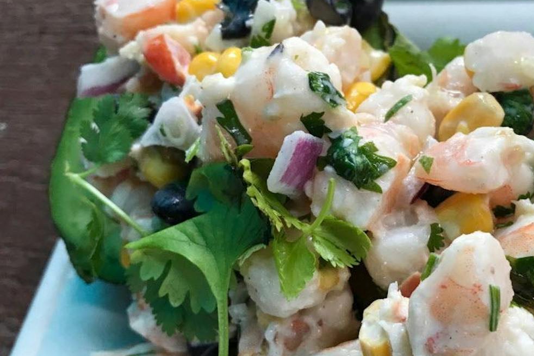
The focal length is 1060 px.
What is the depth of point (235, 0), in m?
0.250
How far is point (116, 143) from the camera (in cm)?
24.1
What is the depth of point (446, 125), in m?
0.224
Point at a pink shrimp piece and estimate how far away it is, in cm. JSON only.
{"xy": [133, 5], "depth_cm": 25.7}
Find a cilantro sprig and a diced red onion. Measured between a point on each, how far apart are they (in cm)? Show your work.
Cilantro sprig: pixel (304, 235), depth: about 20.7 cm
Diced red onion: pixel (294, 163), depth: about 20.9 cm
Difference across the image: about 1.4 cm
Depth difference = 20.9 - 20.7 = 0.2 cm
Straight-line distance = sqrt(difference across the image^2 + depth difference^2) = sqrt(1.4^2 + 0.2^2) = 1.4 cm
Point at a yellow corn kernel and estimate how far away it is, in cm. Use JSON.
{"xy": [376, 342], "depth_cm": 19.8}
